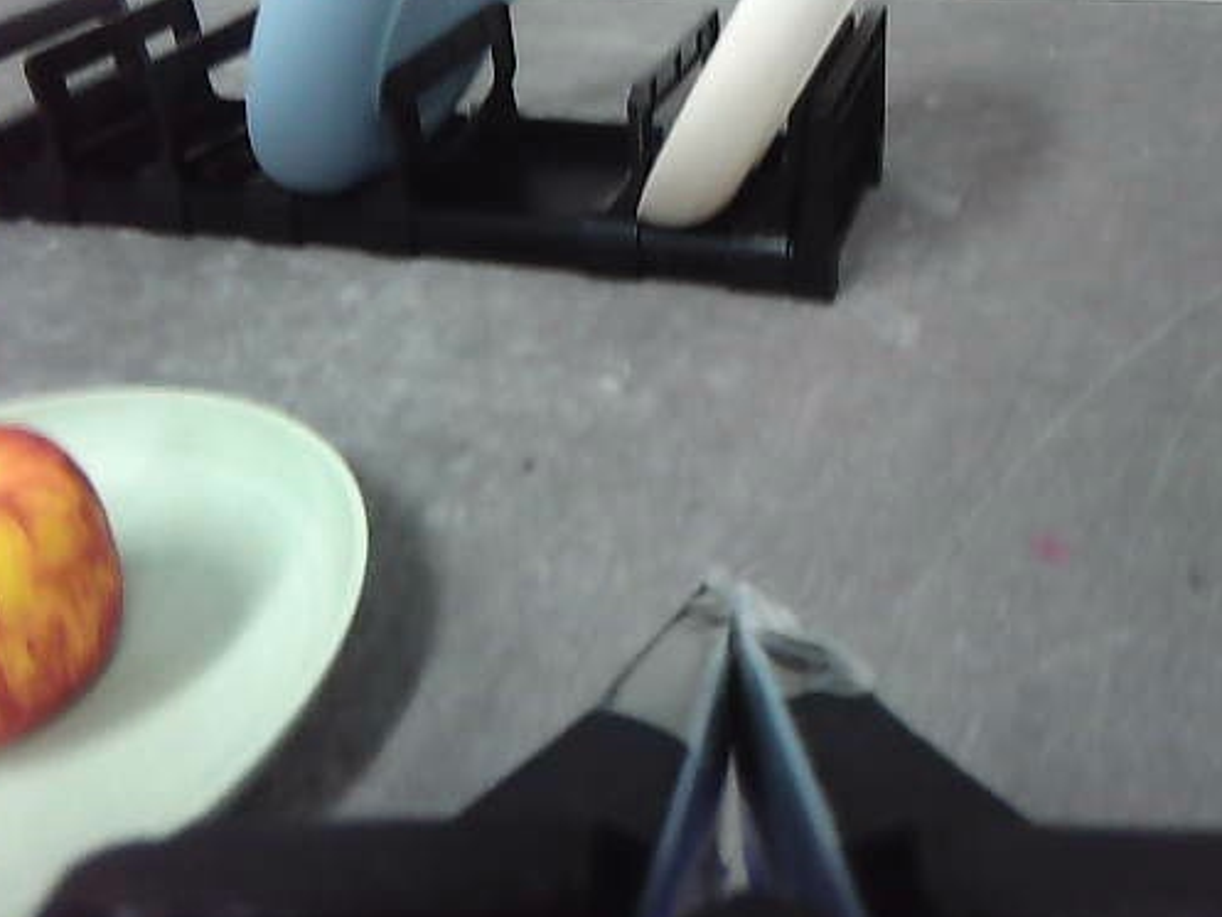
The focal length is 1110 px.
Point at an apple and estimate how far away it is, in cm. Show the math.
Pixel: (13, 583)
Edge pixels: (27, 426), (27, 736)
Size in pixels = 736 - 426 = 310 px
True size ≈ 7.2 cm
Depth = focal length * true size / size in pixels = 1110 * 7.2 / 310 = 25.8 cm
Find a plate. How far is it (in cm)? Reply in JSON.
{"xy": [227, 574], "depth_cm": 31.4}
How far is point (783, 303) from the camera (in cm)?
42.0
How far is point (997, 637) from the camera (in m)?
0.28
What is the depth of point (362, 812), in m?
0.25
